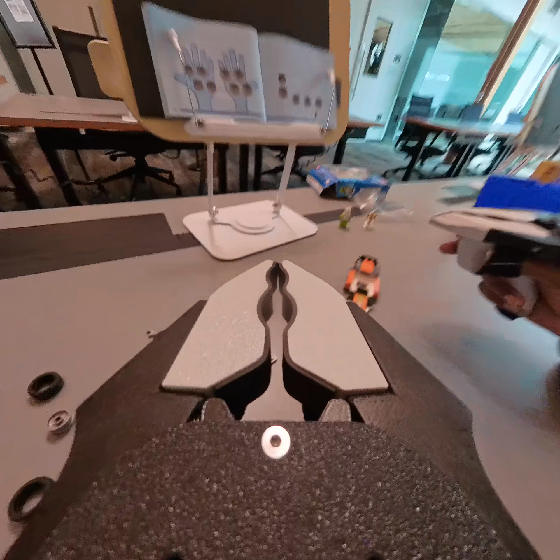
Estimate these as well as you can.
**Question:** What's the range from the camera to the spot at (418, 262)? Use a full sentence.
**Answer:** The camera sees the spot at (418, 262) at a depth of 42.9 cm.

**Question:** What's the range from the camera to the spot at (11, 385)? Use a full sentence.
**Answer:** The camera sees the spot at (11, 385) at a depth of 19.9 cm.

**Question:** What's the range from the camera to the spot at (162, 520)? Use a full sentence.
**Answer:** The camera sees the spot at (162, 520) at a depth of 3.9 cm.

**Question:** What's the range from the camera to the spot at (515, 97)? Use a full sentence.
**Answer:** The camera sees the spot at (515, 97) at a depth of 475.0 cm.

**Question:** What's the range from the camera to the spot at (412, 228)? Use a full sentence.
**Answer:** The camera sees the spot at (412, 228) at a depth of 54.1 cm.

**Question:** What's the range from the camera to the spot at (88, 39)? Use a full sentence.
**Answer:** The camera sees the spot at (88, 39) at a depth of 162.1 cm.

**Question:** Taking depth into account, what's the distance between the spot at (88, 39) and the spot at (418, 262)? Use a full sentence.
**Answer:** The direct distance between the spot at (88, 39) and the spot at (418, 262) works out to 255.7 cm.

